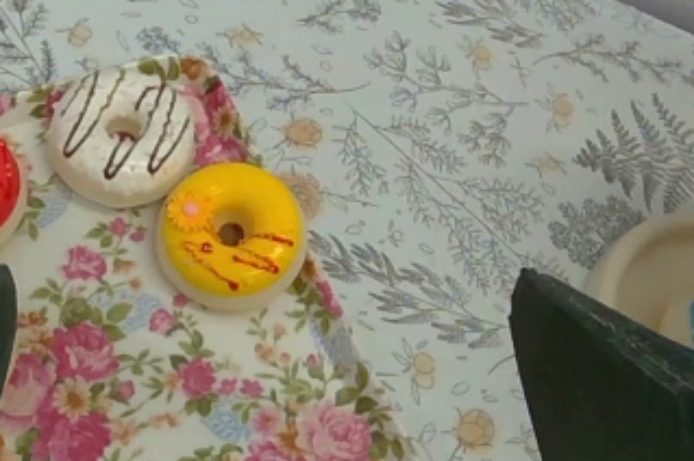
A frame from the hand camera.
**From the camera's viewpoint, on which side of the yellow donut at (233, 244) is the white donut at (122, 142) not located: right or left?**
right

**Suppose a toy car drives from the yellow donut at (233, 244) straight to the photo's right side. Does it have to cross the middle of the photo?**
yes

